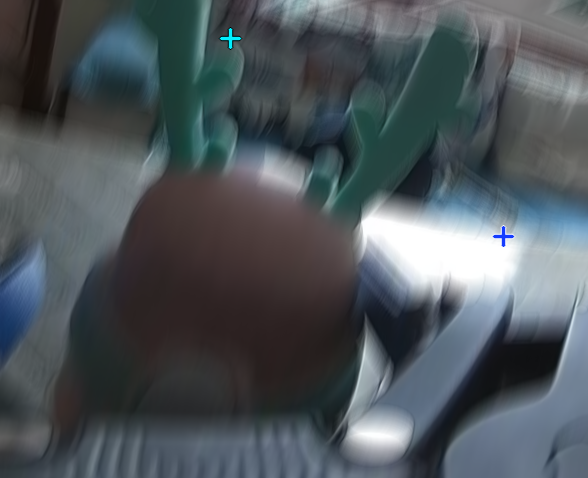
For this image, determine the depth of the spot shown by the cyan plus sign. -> 1.78 metres
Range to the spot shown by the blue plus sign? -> 0.69 metres
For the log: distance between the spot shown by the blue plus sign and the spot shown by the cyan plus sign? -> 1.32 metres
